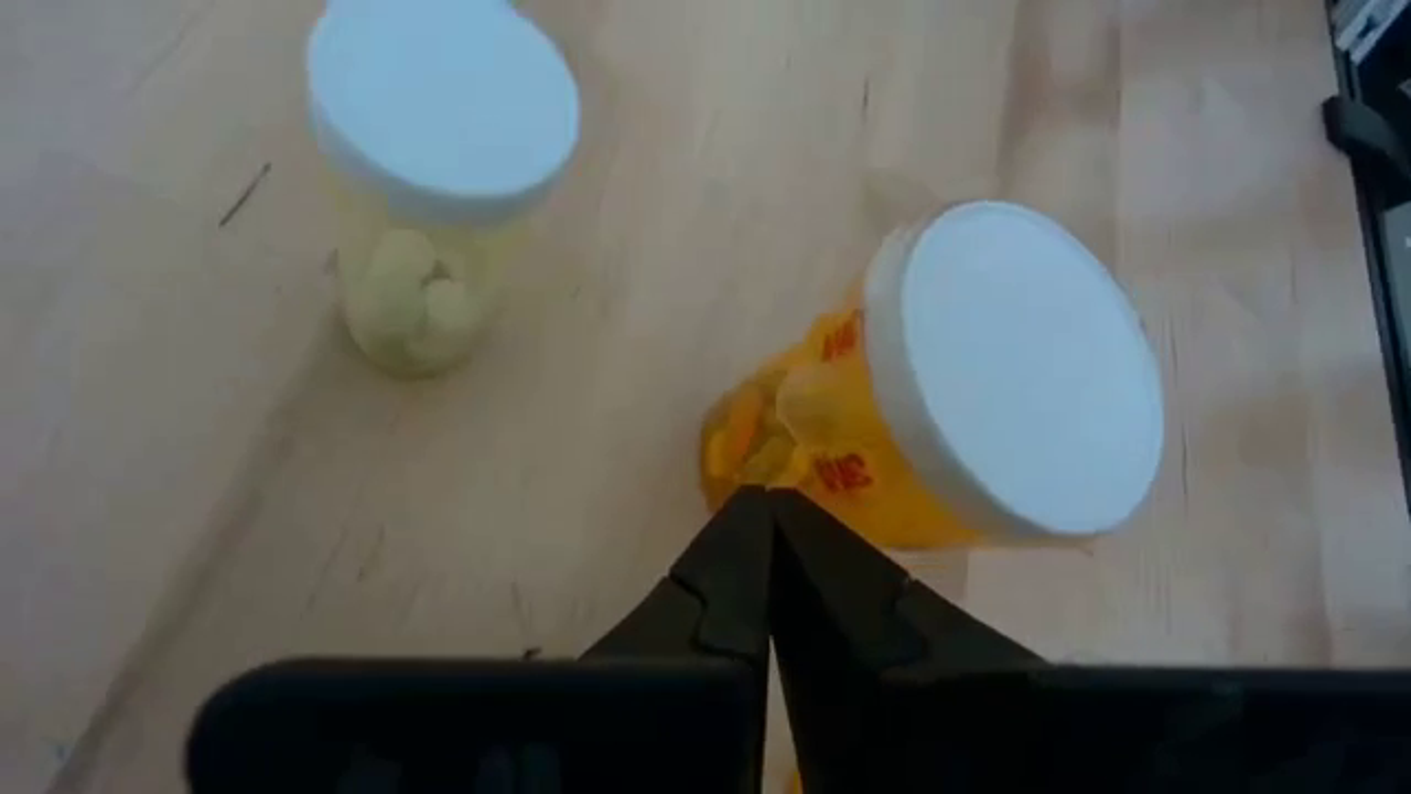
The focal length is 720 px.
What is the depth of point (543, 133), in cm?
7.5
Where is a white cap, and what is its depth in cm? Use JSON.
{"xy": [1017, 378], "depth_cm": 8.8}
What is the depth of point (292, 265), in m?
0.120
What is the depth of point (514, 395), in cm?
13.0
